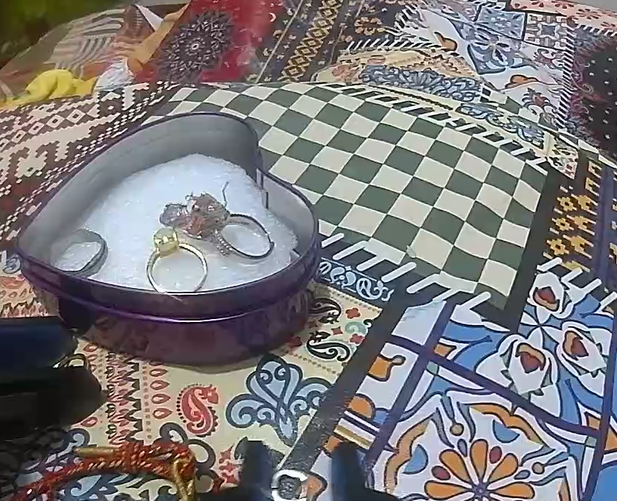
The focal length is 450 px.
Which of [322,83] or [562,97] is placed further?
[562,97]

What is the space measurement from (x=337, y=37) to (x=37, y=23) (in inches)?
41.02

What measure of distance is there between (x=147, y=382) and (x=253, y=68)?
1.445 ft

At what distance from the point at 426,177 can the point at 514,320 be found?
0.079 m

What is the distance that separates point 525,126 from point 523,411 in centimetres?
18.2

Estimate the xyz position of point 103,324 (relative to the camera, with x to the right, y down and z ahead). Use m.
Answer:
(-0.065, 0.021, 0.132)

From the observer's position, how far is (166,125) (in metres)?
0.182

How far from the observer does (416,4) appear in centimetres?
48.1

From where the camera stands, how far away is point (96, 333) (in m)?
0.135

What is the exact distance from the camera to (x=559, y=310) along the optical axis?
0.156m

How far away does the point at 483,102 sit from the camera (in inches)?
13.35

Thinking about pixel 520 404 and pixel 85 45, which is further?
pixel 85 45

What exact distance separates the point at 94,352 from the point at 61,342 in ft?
0.041

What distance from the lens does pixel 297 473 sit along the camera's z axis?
0.112m

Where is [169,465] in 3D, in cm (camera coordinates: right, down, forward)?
(-3.8, 5.7, 10.9)

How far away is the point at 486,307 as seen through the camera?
15.5 cm

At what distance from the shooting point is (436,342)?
14.4 centimetres

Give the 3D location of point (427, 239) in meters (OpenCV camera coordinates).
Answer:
(0.047, -0.005, 0.178)

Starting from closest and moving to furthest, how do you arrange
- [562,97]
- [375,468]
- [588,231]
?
[375,468] < [588,231] < [562,97]

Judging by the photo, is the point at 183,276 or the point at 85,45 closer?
the point at 183,276

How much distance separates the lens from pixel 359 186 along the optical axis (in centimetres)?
20.0

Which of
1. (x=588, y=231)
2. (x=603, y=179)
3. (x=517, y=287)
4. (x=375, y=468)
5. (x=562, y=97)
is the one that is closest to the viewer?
(x=375, y=468)

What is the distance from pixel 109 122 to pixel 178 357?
0.601 feet
